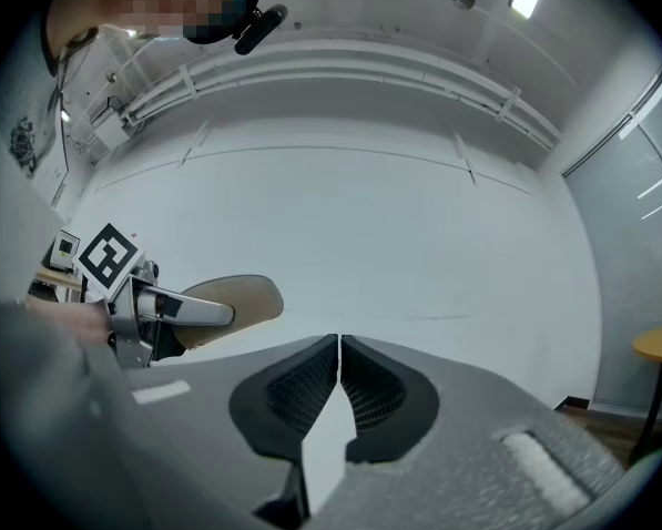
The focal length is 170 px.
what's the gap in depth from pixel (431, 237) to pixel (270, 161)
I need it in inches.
~6.3 inches.
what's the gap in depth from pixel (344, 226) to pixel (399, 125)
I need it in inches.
~9.4 inches.
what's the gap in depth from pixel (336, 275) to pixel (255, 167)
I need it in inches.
~7.1 inches.
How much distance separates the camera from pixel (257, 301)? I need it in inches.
~9.6 inches.
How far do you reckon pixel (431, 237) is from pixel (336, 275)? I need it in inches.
~22.1 inches.
